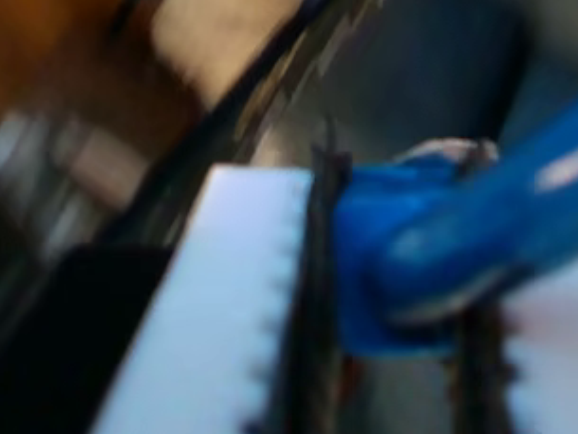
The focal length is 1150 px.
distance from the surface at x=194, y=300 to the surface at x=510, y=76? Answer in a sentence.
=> Measured in 3D, the distance from the surface at x=194, y=300 to the surface at x=510, y=76 is 1150mm.
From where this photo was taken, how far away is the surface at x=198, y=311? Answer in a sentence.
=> The distance between the lens and the surface at x=198, y=311 is 87mm.
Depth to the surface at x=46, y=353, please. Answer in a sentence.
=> In this image, the depth of the surface at x=46, y=353 is roughly 84mm.
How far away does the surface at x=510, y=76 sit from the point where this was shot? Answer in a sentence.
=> The picture puts the surface at x=510, y=76 at a depth of 1202mm.
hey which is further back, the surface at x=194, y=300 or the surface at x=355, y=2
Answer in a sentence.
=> Of the surface at x=194, y=300 and the surface at x=355, y=2, the more remote from the camera is the surface at x=355, y=2.
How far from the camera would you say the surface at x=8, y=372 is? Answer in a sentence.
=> The range from the camera to the surface at x=8, y=372 is 82mm.
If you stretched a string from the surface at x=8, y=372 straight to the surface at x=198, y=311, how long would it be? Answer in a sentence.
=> Between the surface at x=8, y=372 and the surface at x=198, y=311, the distance is 14mm.
